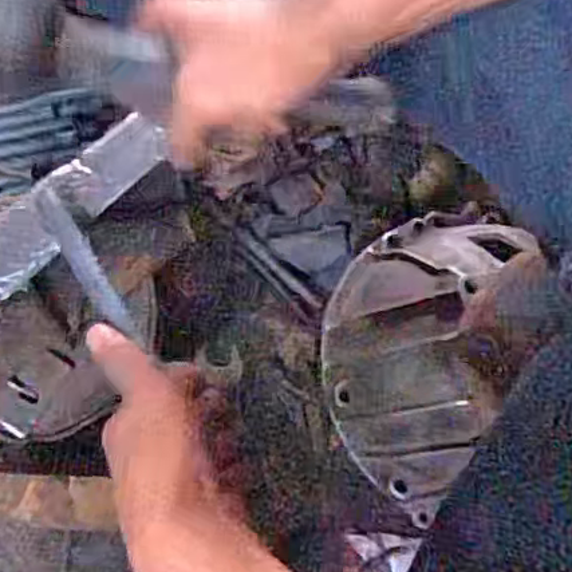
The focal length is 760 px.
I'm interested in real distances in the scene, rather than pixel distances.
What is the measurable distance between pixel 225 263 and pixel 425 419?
0.848ft

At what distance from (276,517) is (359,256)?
275mm

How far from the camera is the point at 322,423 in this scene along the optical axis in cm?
78.9

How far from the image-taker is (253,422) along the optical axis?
0.785 meters

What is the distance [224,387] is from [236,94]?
1.645 feet

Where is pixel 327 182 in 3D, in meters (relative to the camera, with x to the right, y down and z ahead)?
(0.044, -0.115, 0.833)

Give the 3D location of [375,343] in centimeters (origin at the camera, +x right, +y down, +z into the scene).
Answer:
(8.2, 5.2, 73.3)

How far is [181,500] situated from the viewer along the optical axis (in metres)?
0.322

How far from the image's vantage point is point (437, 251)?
733mm

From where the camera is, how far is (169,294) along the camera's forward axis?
0.793m

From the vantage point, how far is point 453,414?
0.676 meters

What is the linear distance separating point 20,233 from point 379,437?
427 mm

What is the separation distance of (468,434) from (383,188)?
11.29 inches

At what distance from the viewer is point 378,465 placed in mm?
765

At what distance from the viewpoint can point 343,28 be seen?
310mm

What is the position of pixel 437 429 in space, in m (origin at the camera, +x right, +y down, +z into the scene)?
(0.129, 0.122, 0.691)

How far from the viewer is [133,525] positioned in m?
0.306
